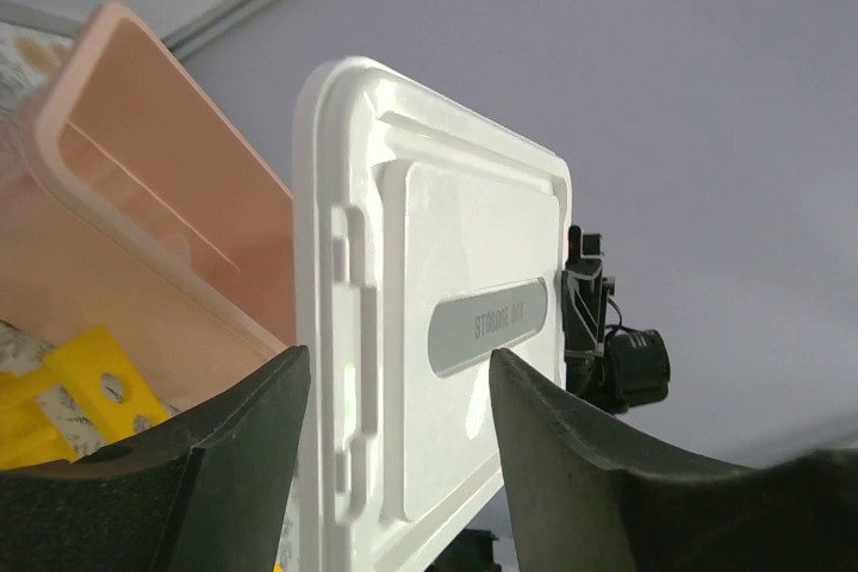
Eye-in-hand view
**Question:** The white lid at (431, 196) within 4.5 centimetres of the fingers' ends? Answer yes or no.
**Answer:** No

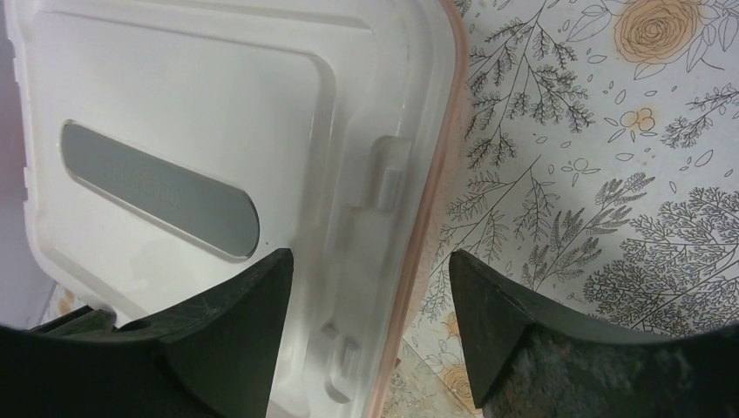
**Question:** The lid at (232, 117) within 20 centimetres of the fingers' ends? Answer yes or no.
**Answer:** Yes

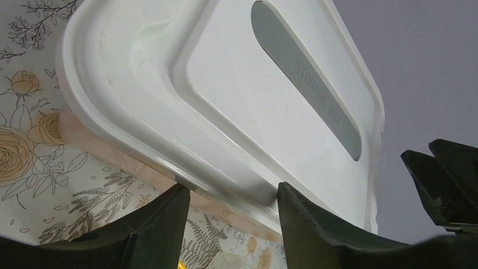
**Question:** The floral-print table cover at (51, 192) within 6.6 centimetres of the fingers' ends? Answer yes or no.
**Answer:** No

